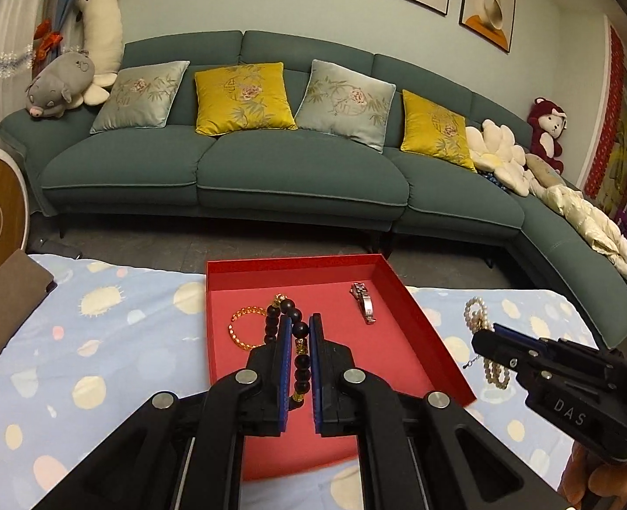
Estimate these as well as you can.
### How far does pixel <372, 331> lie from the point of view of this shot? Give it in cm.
32.7 centimetres.

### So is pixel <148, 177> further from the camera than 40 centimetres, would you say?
Yep.

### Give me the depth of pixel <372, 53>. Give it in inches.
46.7 inches.

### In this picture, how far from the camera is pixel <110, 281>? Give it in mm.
296 millimetres.

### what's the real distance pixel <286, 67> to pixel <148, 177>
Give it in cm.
89.6 centimetres.

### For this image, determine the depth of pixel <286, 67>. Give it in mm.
1120 millimetres.

